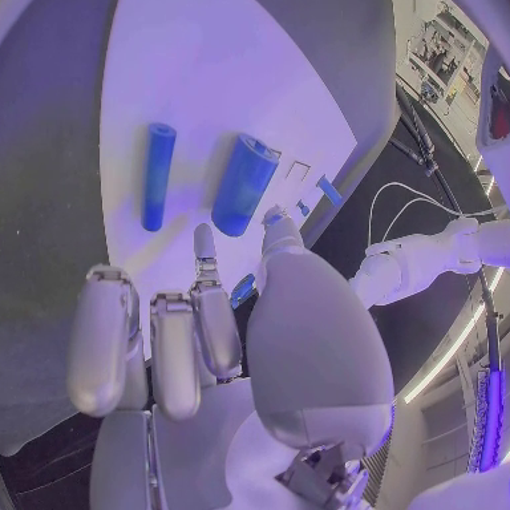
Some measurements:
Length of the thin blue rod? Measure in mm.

51

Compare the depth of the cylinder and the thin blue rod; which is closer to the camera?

thin blue rod

